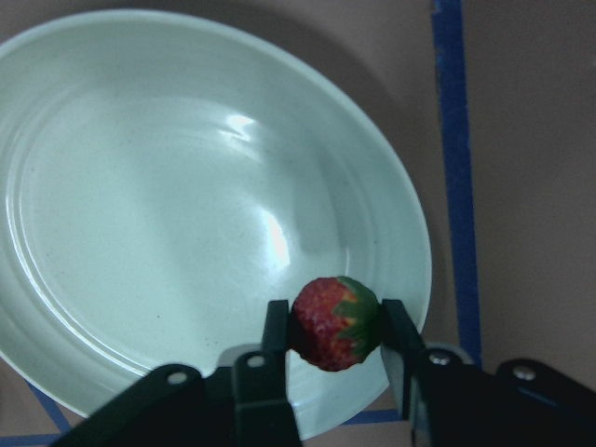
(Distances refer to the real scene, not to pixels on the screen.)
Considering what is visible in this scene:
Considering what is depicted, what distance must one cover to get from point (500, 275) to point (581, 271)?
0.109ft

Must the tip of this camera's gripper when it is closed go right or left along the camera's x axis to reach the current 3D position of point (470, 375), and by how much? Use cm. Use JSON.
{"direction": "right", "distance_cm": 2.8}

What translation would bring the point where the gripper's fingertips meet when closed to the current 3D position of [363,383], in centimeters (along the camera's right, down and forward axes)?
(1.5, 3.4, 3.6)

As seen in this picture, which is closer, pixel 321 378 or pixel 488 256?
pixel 488 256

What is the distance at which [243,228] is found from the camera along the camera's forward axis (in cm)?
18.2

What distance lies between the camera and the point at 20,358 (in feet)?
0.669

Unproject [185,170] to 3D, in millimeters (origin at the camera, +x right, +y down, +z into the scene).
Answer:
(-47, -20, 172)

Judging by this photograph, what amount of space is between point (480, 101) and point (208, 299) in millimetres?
141

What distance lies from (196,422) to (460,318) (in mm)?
140

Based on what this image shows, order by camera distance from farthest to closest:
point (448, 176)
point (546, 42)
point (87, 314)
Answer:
1. point (87, 314)
2. point (448, 176)
3. point (546, 42)

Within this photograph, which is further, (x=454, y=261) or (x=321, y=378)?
(x=321, y=378)

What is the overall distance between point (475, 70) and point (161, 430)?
0.145 m

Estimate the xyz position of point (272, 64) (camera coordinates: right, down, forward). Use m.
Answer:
(-0.010, -0.049, 0.137)

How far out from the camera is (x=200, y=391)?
0.345 feet

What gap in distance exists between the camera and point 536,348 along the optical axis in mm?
206

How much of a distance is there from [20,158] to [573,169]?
213 millimetres

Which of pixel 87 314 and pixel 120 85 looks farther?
pixel 87 314

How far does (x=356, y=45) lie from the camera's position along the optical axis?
0.151m

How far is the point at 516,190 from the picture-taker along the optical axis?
0.170 m

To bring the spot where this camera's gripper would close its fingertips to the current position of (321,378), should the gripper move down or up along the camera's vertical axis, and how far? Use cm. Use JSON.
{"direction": "down", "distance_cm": 3.7}

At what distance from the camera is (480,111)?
0.516 feet

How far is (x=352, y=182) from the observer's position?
6.33 inches

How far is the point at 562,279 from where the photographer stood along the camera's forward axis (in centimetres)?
18.7

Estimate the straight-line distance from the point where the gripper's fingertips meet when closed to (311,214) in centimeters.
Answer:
4.5

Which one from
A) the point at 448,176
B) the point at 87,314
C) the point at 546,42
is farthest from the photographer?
the point at 87,314

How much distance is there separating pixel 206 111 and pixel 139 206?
53mm

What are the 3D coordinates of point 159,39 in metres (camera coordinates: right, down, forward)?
(-0.046, -0.058, 0.138)
